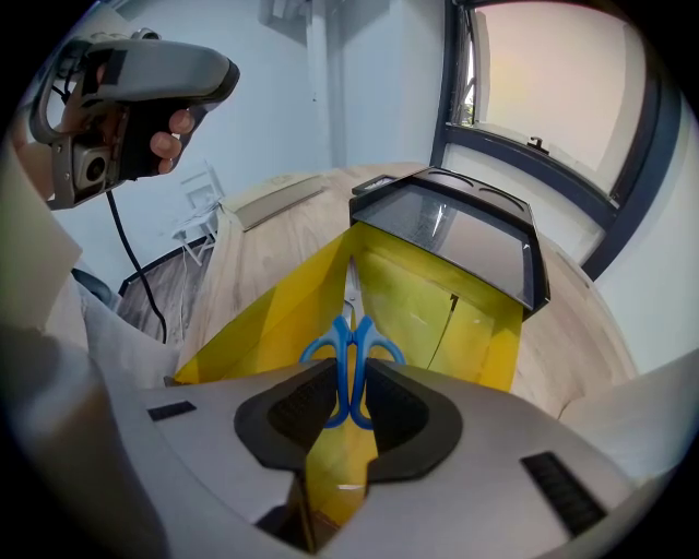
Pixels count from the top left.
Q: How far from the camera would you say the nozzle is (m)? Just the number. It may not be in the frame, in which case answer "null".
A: null
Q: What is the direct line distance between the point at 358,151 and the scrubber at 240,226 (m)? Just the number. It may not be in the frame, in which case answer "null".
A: null
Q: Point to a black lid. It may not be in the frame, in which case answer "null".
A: 464,236
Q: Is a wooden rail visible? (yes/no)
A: no
